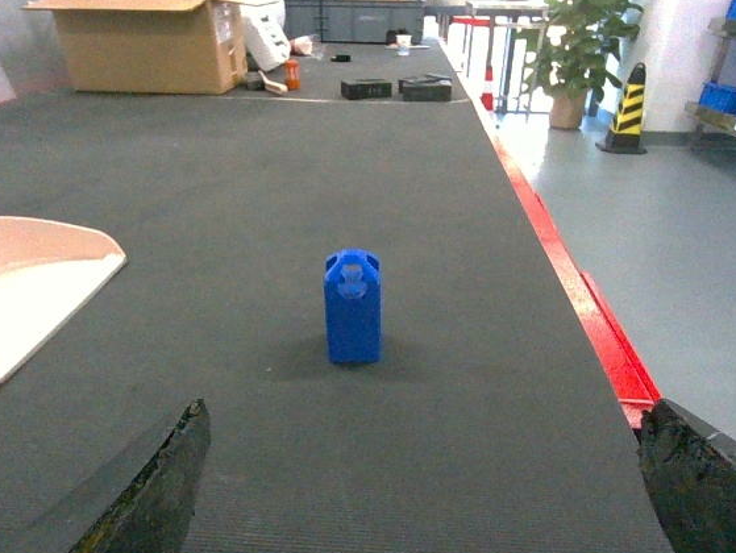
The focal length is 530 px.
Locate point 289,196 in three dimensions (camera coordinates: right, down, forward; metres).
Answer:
(-0.122, -0.123, 0.825)

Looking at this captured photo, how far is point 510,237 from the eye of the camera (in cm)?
69.8

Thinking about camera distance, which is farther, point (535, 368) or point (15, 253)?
point (15, 253)

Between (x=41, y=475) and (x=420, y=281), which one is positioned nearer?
(x=41, y=475)

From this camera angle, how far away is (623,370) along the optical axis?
1.467 feet

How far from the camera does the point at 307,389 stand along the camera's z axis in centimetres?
42.1

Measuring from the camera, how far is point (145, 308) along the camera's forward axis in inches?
20.97

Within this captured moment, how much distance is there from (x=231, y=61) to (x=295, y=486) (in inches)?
60.13

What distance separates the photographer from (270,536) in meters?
0.310

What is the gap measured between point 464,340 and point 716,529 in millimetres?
407

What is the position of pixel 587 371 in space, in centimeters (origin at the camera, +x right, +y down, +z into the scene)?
(18.8, 8.2, 44.4)

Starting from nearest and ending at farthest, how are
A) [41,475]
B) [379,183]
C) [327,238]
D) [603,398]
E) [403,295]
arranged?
[41,475] < [603,398] < [403,295] < [327,238] < [379,183]

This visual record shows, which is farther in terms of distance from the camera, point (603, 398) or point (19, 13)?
point (19, 13)

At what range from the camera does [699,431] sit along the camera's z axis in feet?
0.302

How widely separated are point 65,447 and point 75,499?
0.358 m

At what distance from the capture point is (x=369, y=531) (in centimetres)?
31.2

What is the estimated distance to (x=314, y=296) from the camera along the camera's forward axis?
1.801 feet

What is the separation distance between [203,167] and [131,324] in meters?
0.507

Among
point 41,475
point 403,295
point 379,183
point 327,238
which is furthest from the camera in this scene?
point 379,183

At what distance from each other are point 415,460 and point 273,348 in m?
0.174

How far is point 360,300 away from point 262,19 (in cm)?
184.6

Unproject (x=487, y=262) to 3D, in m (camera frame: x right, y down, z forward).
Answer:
(0.143, -0.016, 0.628)

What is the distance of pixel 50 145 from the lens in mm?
1065
